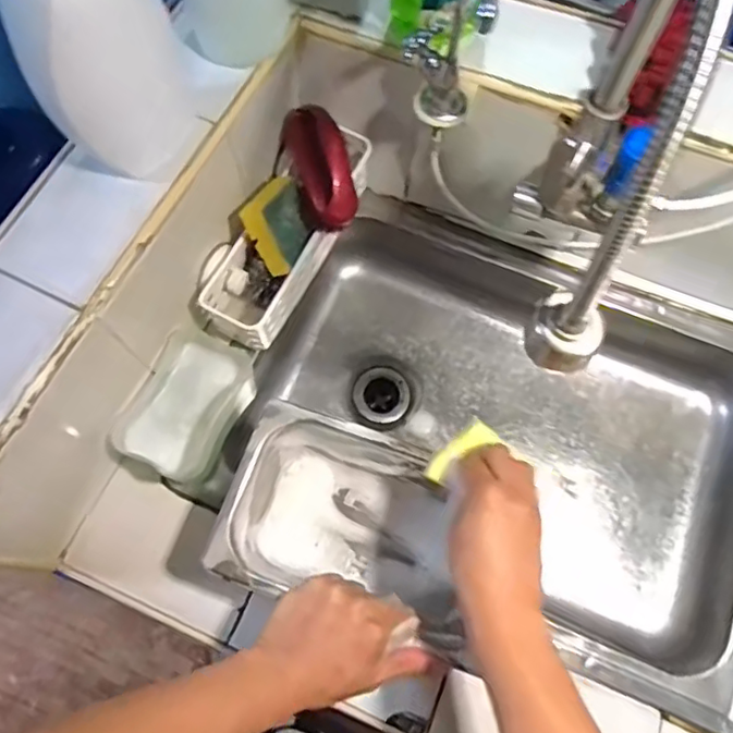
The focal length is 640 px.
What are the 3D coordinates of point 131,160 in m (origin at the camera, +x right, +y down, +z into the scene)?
(-0.199, -0.175, 0.533)

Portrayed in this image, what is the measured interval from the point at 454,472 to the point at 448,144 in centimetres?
31.6

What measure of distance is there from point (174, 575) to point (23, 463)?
7.36 inches

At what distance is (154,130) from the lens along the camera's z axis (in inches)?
20.79

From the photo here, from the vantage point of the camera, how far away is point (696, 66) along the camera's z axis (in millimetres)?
243

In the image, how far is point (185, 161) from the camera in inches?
21.20

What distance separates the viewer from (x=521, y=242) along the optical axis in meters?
0.729

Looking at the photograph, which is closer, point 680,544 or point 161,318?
point 161,318

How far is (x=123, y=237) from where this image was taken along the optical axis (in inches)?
20.72

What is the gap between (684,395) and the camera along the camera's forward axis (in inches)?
31.23

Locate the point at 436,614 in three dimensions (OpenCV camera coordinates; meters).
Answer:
(0.066, 0.234, 0.619)

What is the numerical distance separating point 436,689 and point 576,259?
0.471 metres

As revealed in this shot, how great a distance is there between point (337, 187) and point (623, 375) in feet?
1.473

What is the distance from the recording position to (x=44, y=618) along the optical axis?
138.8 centimetres

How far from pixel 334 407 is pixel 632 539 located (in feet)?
1.239

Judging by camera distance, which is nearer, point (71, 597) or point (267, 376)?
point (267, 376)

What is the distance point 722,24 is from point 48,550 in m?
0.657

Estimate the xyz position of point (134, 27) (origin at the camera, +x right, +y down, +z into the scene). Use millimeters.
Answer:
(-167, -245, 450)

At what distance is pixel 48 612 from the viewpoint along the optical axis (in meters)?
1.384

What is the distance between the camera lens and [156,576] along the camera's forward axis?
64.4 centimetres

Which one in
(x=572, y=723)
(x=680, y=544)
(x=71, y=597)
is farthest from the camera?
(x=71, y=597)

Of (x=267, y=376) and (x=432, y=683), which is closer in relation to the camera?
(x=432, y=683)

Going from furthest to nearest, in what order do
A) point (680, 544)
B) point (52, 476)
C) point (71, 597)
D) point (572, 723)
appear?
point (71, 597)
point (680, 544)
point (52, 476)
point (572, 723)
